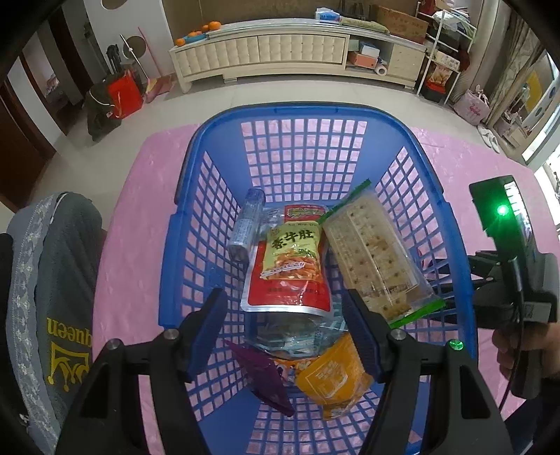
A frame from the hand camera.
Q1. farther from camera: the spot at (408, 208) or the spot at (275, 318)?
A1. The spot at (275, 318).

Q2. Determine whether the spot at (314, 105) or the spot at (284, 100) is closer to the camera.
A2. The spot at (314, 105).

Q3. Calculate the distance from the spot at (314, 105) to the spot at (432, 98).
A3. 67.5 in.

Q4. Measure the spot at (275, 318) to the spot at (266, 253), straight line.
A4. 2.3 in.

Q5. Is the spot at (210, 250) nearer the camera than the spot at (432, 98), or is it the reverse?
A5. The spot at (210, 250).

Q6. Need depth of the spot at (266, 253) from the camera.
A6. 7.6 in.

